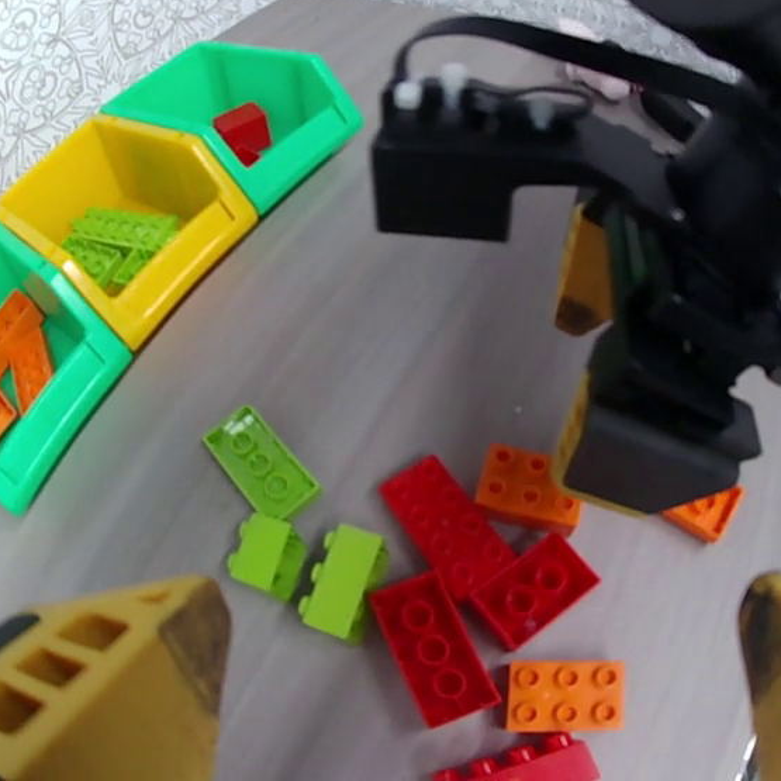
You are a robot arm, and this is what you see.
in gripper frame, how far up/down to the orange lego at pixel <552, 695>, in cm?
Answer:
13.9cm down.
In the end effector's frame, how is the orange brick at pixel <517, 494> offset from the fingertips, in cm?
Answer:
1.9cm to the right, 9.9cm down and 13.9cm forward.
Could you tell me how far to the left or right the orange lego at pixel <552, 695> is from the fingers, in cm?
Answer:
3.1cm to the right.
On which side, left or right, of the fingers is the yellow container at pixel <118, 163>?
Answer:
Left.
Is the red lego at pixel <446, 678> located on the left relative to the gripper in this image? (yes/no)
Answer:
Yes.
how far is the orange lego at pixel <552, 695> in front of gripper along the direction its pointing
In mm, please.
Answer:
Roughly 55mm.
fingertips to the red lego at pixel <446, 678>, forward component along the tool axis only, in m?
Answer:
Roughly 0.062m.
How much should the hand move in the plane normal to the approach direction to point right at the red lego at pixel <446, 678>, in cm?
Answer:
1.2cm to the left and 13.4cm down.
